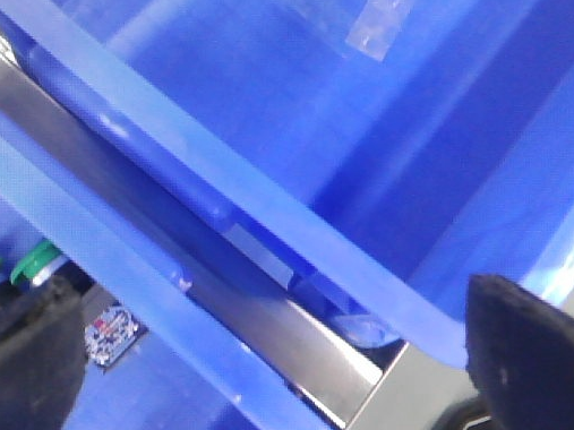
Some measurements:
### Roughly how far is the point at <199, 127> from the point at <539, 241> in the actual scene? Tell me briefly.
That's roughly 135 mm.

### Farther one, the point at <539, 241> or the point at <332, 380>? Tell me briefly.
The point at <332, 380> is deeper.

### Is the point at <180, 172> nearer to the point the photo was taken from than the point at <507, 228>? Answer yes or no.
Yes.

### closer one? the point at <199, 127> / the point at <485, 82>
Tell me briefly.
That's the point at <199, 127>.

